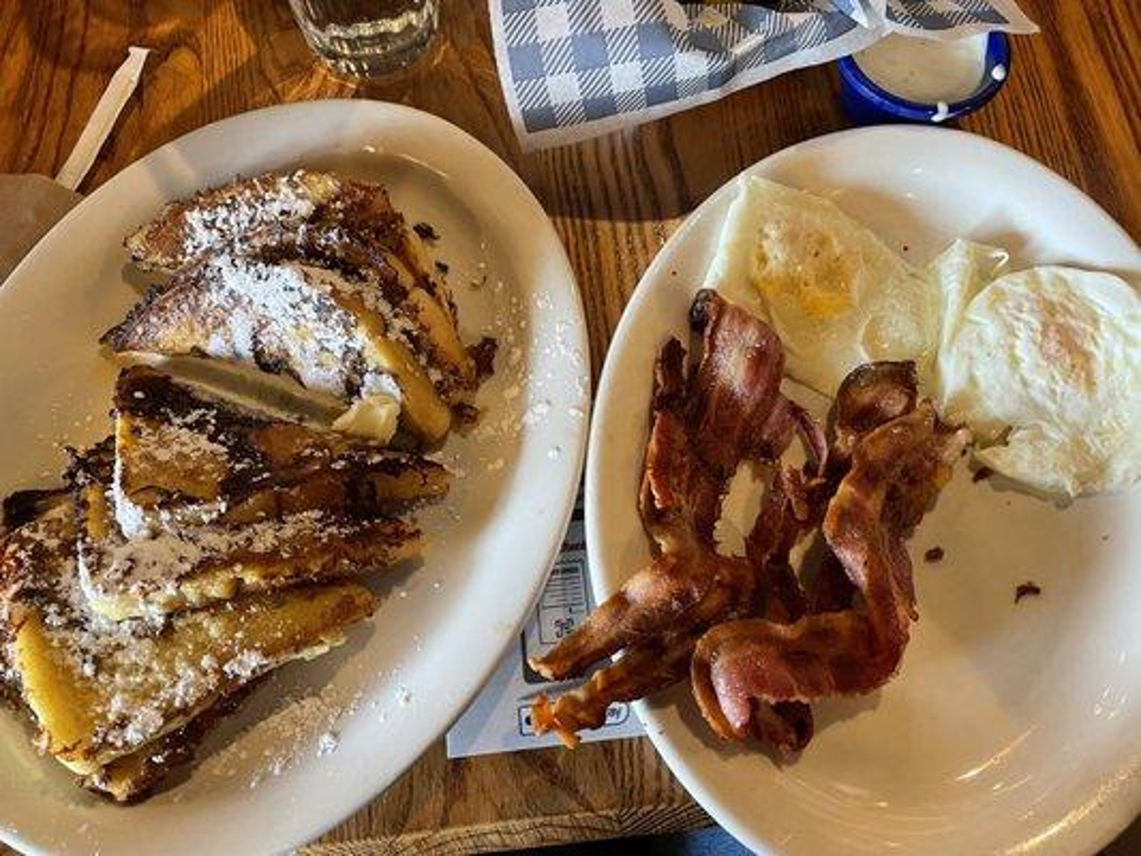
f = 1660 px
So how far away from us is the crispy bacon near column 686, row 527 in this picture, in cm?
That's 54.9 centimetres.
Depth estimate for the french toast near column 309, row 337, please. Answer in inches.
It's 22.6 inches away.
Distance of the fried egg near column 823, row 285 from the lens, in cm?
The fried egg near column 823, row 285 sits about 58.5 centimetres away.
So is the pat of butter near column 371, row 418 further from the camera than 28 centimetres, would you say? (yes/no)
Yes
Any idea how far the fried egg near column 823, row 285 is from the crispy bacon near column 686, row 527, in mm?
It's about 104 millimetres.
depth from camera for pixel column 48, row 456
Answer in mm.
Close to 597 millimetres.
